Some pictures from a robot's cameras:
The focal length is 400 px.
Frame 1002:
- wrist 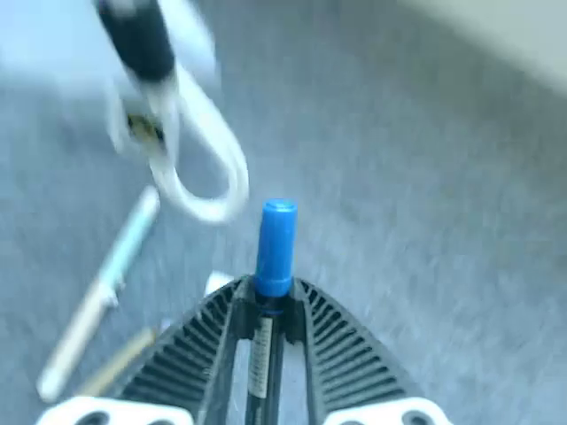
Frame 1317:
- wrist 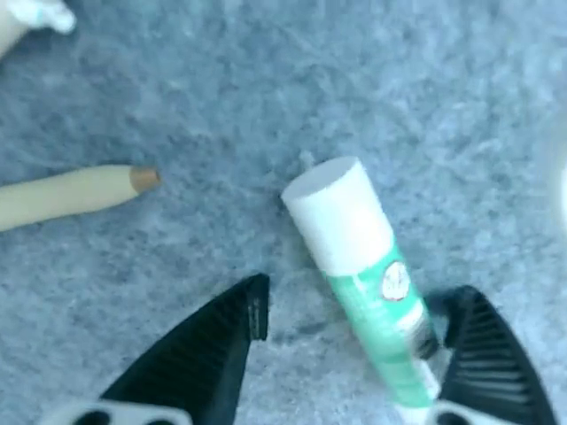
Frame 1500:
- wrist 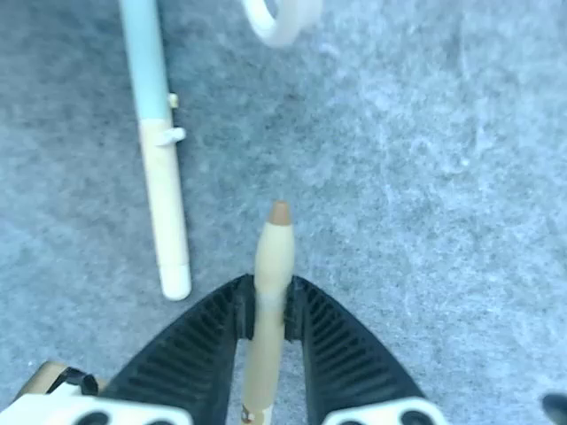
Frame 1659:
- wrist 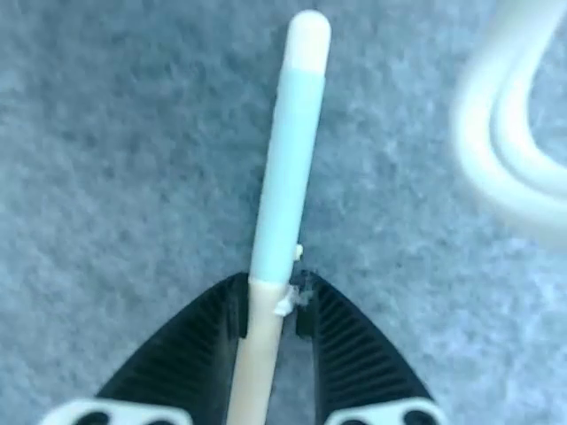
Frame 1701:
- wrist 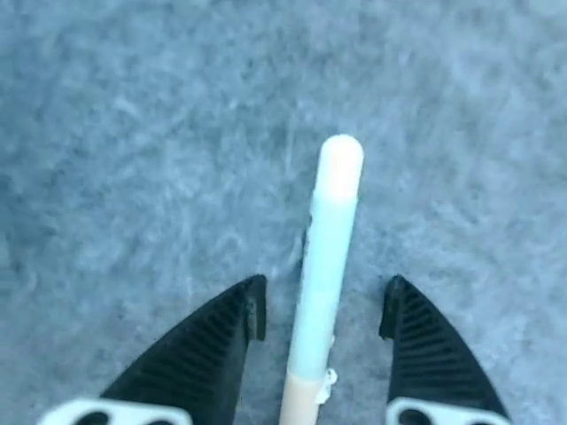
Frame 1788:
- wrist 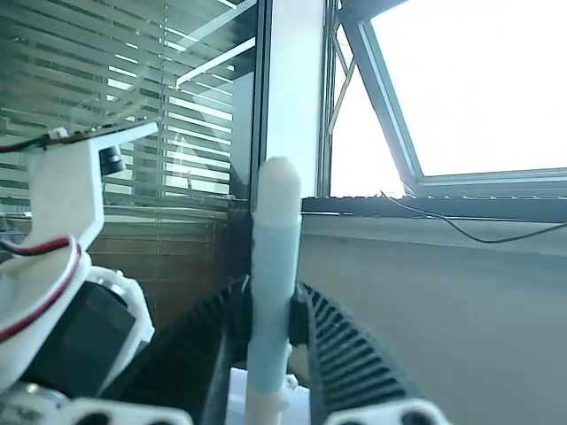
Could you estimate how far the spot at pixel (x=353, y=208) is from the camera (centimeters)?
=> 56.5
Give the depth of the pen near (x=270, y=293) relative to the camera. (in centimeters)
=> 12.1
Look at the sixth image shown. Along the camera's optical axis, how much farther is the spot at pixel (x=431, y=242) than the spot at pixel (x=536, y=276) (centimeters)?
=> 7.1
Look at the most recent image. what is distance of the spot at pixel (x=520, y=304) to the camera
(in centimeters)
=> 41.0
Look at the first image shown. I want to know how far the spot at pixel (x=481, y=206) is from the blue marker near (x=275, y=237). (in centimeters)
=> 25.2
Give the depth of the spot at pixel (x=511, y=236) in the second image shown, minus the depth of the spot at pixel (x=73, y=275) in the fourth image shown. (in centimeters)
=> -4.4
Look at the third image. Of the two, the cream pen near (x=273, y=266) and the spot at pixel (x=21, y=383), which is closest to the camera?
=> cream pen near (x=273, y=266)
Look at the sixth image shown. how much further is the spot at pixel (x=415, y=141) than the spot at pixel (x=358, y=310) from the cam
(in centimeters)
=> 26.2
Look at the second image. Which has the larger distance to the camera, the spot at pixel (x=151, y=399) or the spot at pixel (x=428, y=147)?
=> spot at pixel (x=428, y=147)
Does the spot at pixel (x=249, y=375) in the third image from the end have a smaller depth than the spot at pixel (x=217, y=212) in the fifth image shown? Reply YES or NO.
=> NO.
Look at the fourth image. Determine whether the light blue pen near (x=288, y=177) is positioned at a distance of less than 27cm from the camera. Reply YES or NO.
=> YES.
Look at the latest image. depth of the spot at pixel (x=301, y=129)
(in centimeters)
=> 78.2
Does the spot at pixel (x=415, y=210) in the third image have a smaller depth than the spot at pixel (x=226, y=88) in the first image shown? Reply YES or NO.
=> YES.
